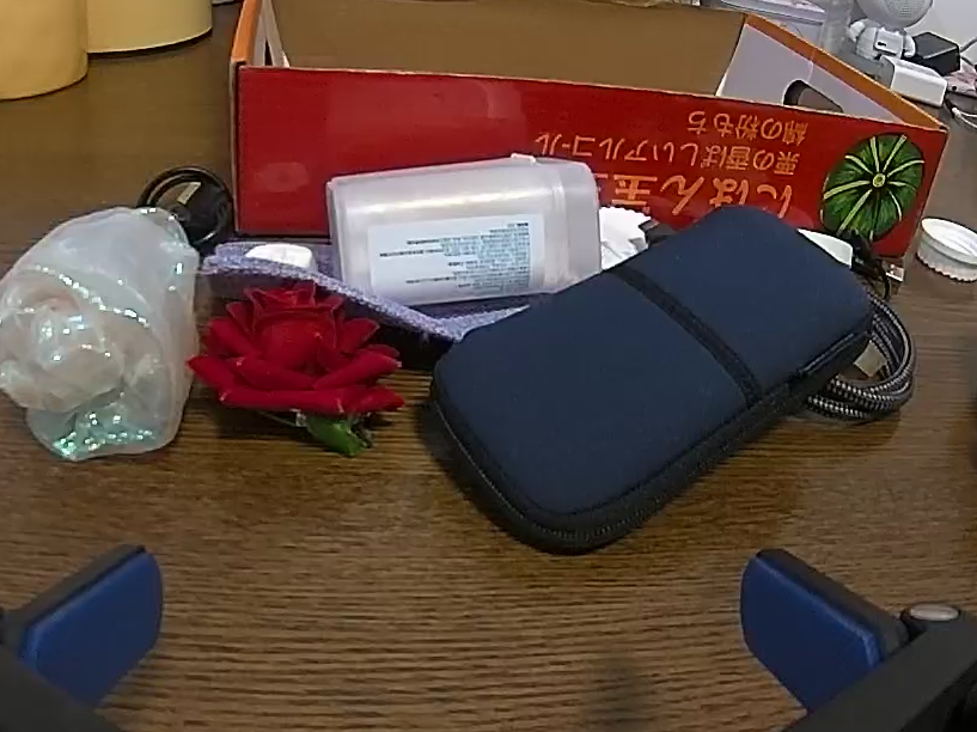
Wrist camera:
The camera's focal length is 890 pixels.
Please state which is smaller in reality, the navy pouch or the white bottle. Format: JSON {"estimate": "white bottle"}
For the open red box at (392, 116) to reach the crumpled bag at (92, 331), which depth direction relative to the camera is needed: farther or closer? Format: JSON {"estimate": "closer"}
Assuming the navy pouch stays put, should the white bottle be carried down or up in the picture to reach it? Format: JSON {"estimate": "down"}
The navy pouch is the destination. Which way should the open red box at (392, 116) be pushed: left or right? Format: JSON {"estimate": "right"}
To reach the white bottle, which way would the crumpled bag at (92, 331) need to slide across the image, right or left? Format: JSON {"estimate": "right"}
